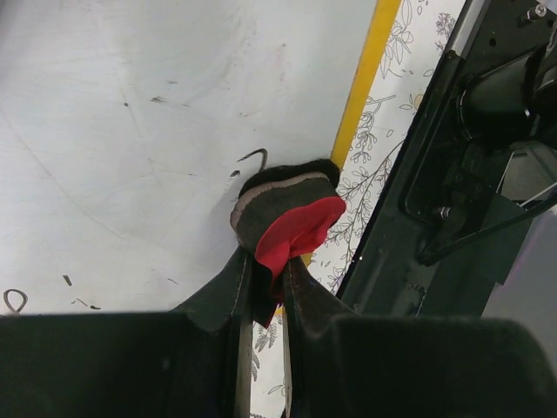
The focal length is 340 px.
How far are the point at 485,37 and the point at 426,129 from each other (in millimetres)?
85

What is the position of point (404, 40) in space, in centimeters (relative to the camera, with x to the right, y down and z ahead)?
(10.0, -12.9, 25.4)

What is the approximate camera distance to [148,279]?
15.0 centimetres

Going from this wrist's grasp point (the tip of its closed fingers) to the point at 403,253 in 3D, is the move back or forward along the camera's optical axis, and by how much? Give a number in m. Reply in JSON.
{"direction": "forward", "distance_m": 0.114}

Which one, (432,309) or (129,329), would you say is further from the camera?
(432,309)

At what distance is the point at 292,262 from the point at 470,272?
22.0 centimetres

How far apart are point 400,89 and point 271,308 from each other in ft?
0.67

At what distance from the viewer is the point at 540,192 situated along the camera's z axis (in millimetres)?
281

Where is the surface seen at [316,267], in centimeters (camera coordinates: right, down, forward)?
(3.3, 4.1, 25.0)

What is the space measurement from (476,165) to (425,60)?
0.297 ft

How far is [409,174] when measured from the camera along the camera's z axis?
0.853ft

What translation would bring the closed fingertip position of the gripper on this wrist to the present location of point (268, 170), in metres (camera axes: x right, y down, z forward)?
(0.000, -0.033, -0.029)

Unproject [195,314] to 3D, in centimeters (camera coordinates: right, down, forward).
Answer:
(-1.7, 2.3, 7.6)

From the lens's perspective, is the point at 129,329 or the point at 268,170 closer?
the point at 129,329

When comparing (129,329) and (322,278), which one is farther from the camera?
(322,278)

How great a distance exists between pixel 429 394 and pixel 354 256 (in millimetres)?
233

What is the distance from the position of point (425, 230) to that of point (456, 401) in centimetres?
25.9

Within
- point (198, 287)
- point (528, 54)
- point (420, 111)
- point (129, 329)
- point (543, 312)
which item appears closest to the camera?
point (129, 329)

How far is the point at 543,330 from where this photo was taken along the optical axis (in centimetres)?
28.8

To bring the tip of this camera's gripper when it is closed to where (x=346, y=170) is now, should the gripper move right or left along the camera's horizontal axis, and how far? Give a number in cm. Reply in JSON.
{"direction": "right", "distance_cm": 5.7}

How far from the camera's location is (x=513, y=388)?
30 millimetres

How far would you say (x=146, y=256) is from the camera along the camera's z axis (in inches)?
5.62

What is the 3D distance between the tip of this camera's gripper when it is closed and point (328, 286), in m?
0.12

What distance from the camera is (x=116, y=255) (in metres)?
0.14

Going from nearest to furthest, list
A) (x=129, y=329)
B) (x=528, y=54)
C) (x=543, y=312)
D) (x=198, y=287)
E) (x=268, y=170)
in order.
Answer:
(x=129, y=329) < (x=268, y=170) < (x=198, y=287) < (x=528, y=54) < (x=543, y=312)

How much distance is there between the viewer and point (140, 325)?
0.110ft

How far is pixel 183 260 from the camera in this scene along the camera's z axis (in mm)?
148
